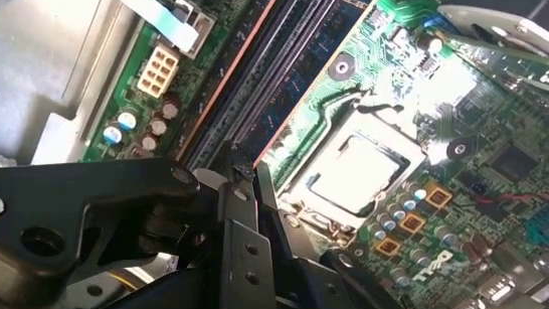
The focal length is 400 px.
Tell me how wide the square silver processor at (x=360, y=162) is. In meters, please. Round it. 0.06 meters
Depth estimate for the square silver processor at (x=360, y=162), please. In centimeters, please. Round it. 19 centimeters
